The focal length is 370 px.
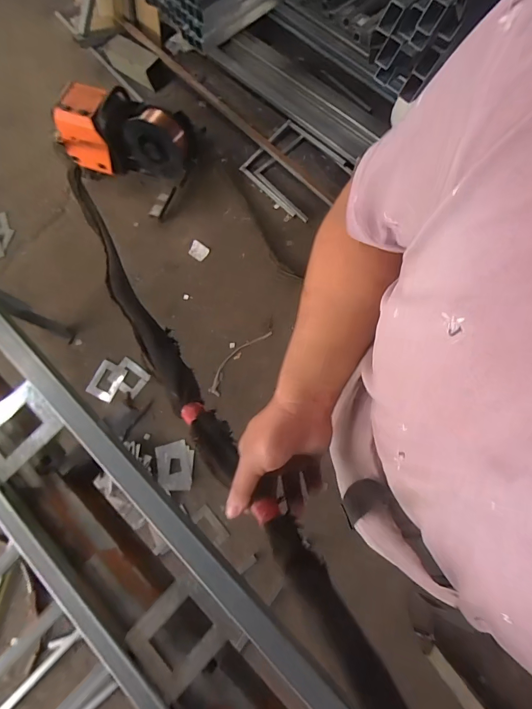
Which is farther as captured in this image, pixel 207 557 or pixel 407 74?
pixel 407 74

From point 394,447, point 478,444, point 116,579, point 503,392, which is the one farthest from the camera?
point 116,579

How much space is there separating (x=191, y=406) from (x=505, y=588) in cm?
36.7

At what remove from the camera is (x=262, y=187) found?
168.8 centimetres

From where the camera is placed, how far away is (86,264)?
5.785 ft

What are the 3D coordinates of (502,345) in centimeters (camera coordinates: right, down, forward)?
(12.9, -0.5, 19.1)

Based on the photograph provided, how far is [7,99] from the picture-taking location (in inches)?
81.51

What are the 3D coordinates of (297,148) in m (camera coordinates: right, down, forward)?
(0.152, -0.954, 1.686)

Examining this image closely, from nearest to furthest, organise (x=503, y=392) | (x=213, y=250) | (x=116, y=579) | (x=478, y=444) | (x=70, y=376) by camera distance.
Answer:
(x=503, y=392), (x=478, y=444), (x=116, y=579), (x=70, y=376), (x=213, y=250)

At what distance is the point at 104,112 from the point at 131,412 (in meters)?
1.14

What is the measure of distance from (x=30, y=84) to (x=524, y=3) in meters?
2.65

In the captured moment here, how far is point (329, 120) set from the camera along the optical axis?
1642 mm

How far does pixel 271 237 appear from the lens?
1.64 metres

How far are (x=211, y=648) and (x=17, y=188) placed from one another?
2110 millimetres

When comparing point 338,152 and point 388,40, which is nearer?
point 388,40

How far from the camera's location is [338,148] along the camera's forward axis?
165.0cm

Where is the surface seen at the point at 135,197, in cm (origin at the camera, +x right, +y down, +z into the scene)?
(-58.3, -71.6, 171.4)

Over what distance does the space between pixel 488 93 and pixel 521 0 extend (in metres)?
0.04

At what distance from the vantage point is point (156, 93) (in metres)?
1.92

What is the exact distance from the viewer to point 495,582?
0.24 meters

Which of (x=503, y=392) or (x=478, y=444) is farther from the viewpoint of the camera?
(x=478, y=444)

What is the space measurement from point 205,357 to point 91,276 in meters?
0.72

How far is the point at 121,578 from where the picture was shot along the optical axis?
2.168 ft
